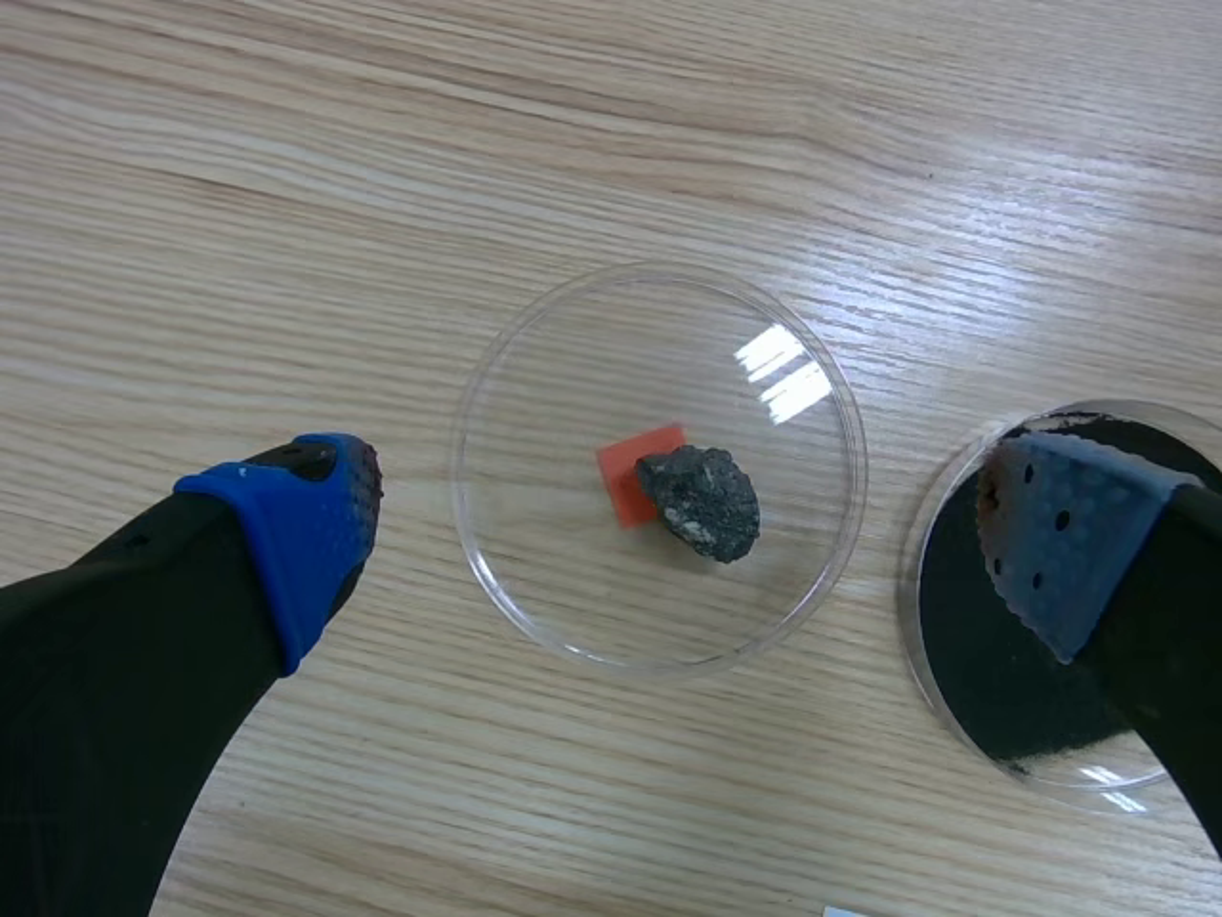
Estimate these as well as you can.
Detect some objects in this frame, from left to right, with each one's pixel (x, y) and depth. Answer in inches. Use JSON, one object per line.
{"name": "clear petri dish", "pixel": [608, 356], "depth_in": 7.1}
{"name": "red paper square", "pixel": [617, 463], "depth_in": 7.1}
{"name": "dark gray rock", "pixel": [703, 497], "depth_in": 6.4}
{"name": "black powder", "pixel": [1009, 694], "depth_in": 6.8}
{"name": "clear petri dish", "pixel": [1108, 768], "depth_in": 6.8}

